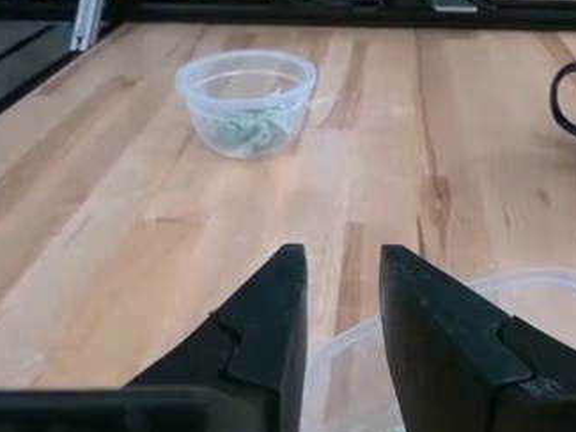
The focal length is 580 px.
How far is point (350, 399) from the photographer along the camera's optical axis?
0.872 feet

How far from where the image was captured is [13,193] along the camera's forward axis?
0.418 metres

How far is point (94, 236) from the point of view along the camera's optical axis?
1.223ft

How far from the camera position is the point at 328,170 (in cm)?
42.9

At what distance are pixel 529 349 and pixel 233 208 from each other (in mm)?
333

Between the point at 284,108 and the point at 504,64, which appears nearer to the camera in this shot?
the point at 284,108

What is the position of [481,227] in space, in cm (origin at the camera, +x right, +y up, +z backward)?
(12.2, -0.7, -36.4)

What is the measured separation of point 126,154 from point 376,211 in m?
0.207

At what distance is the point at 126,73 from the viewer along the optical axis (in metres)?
0.605

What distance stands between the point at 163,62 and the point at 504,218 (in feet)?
1.352

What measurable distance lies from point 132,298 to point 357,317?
0.407 ft

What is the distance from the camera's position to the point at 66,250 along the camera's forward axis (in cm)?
36.2

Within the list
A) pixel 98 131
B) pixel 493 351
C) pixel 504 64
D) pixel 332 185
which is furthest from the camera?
pixel 504 64

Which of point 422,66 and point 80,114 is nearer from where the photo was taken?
point 80,114

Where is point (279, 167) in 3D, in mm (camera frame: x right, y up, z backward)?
(-6, 37, -437)

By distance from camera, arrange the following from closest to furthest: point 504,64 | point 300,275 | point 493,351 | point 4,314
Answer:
point 493,351 < point 300,275 < point 4,314 < point 504,64

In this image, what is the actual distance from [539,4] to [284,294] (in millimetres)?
749

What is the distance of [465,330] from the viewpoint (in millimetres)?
73

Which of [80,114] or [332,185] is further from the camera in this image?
[80,114]

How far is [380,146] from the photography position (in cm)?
45.8

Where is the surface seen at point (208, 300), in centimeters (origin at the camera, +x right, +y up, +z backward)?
(-4.3, -4.6, -32.1)

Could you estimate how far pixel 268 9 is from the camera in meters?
0.729
